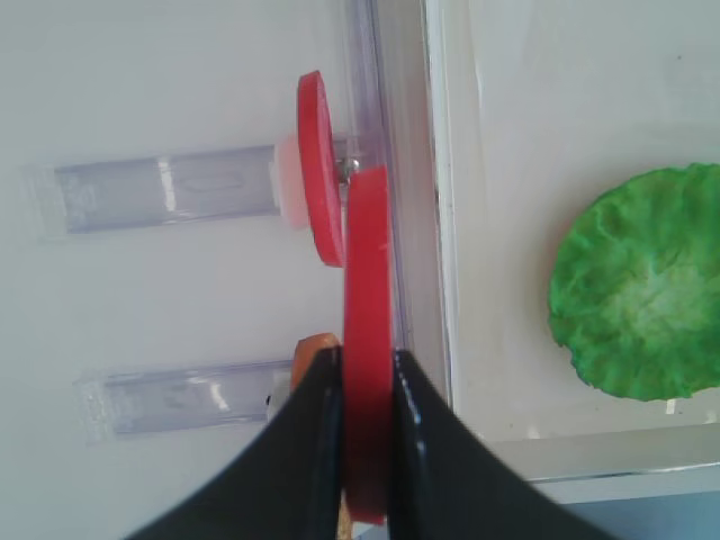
greater camera distance (the point at (677, 268), the point at (258, 505)):
the point at (677, 268)
distance camera to the point at (617, 65):
26.2 cm
point-to-point distance the point at (677, 268)–the point at (532, 424):
11.4 cm
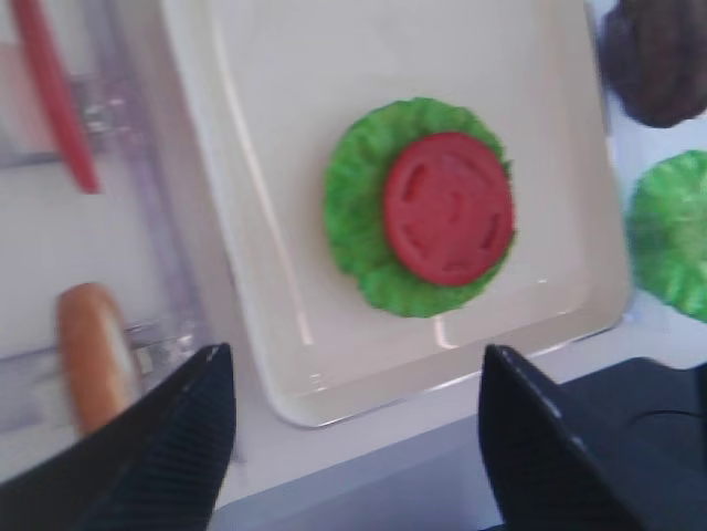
greater camera distance (the point at (92, 170), the point at (594, 365)):
the point at (594, 365)
distance camera to the point at (214, 158):
27.0 cm
point-to-point distance the point at (594, 365)–the point at (16, 229):
35.9 cm
